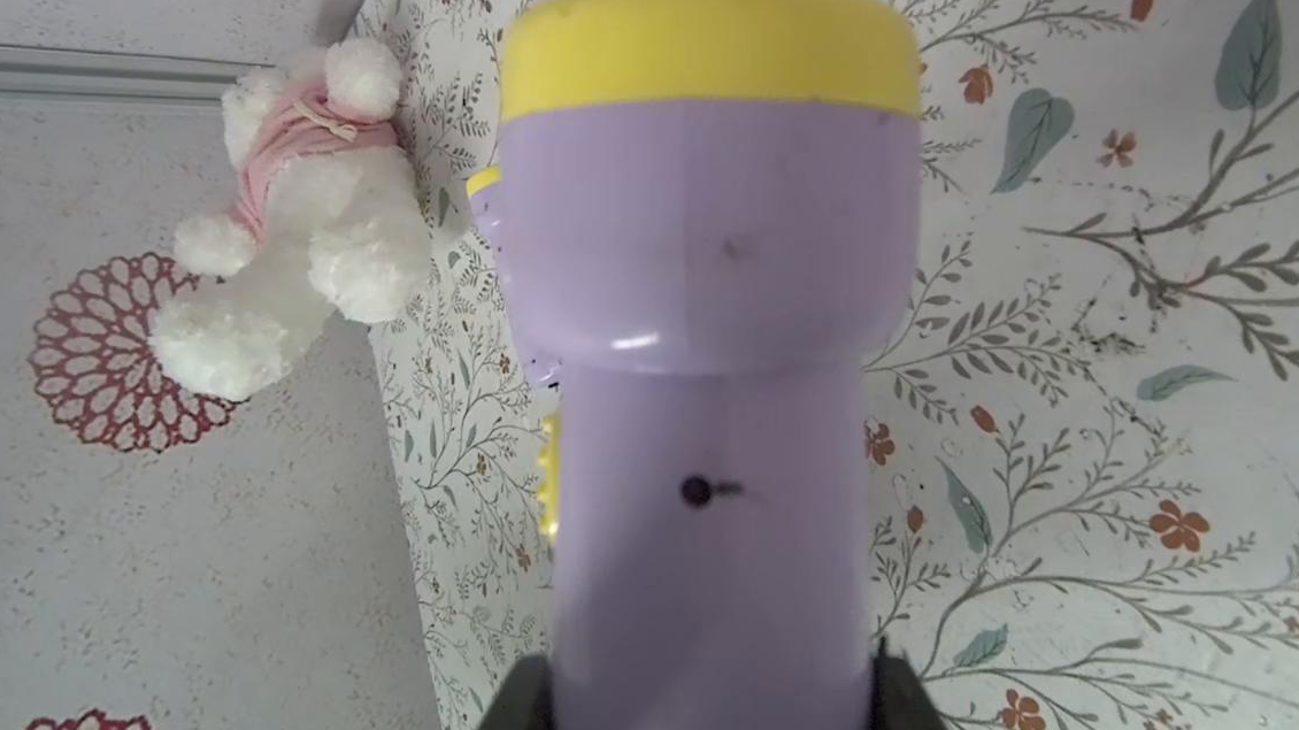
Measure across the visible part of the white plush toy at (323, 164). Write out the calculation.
Physical size ≈ 24.1 cm
Edge pixels: (267, 384), (356, 37)
Size in the image = √((356 − 267)² + (384 − 37)²) = 358 px
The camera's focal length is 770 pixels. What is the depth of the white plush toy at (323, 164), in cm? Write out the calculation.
Depth = focal length × physical size ÷ size in the image = 770 × 24.1 ÷ 358 = 51.8 cm
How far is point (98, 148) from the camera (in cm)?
70.9
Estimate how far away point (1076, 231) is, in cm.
23.7
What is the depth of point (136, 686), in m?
0.622
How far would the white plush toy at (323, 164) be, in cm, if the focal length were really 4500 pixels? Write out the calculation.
Depth = focal length × physical size ÷ size in the image = 4500 × 24.1 ÷ 358 = 302.9 cm
